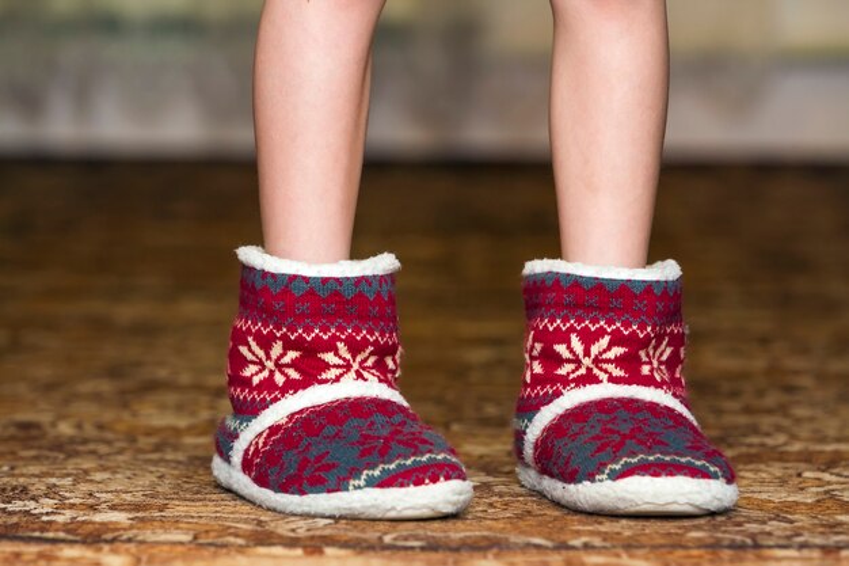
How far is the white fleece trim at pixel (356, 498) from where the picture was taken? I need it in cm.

151.2

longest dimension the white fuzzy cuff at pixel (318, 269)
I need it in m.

0.110

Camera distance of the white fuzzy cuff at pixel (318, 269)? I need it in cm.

161.2

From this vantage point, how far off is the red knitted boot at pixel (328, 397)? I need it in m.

1.610

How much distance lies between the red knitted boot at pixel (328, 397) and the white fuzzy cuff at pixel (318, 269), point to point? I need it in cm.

8.7

